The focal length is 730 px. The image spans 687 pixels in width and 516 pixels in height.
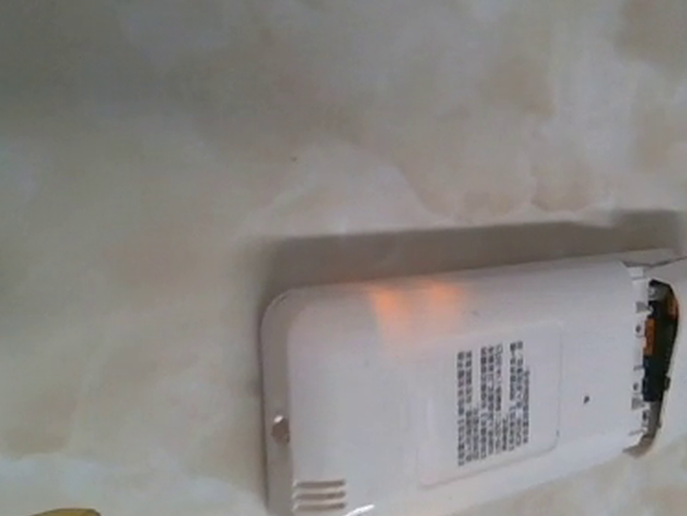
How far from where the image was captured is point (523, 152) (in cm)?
17.9

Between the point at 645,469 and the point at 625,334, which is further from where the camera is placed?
the point at 645,469

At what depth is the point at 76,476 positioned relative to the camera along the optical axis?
5.31 inches

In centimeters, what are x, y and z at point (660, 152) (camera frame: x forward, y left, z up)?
(20.3, -9.1, 3.0)

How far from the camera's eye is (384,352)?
143mm

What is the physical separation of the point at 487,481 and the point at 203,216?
0.085 m

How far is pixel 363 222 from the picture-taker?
159mm

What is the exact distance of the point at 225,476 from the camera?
149 millimetres

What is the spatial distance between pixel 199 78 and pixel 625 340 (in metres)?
0.118

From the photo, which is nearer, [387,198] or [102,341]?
[102,341]

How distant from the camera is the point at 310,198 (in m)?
0.152

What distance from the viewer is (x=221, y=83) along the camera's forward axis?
0.141 metres

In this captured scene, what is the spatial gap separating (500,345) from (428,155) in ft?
0.150

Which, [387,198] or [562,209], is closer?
[387,198]

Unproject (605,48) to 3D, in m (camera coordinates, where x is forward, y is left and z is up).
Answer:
(0.189, -0.069, 0.055)

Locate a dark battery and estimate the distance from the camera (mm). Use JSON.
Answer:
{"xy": [660, 354], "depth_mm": 186}

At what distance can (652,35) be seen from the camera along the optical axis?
197 mm

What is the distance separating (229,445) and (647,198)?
134 millimetres
